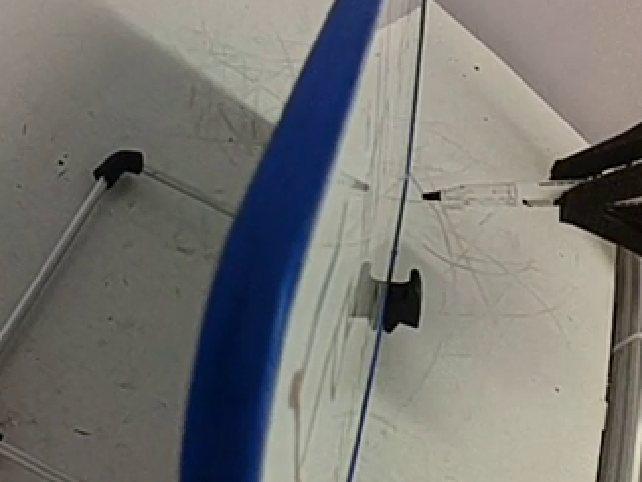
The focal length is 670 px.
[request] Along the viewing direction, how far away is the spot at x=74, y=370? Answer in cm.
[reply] 24.1cm
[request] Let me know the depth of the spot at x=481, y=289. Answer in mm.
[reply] 417mm
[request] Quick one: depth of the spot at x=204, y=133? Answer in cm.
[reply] 35.8cm
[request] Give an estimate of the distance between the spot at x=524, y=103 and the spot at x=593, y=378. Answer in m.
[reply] 0.303m
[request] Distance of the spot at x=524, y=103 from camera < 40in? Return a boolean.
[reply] True
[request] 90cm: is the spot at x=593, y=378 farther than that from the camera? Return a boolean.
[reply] False
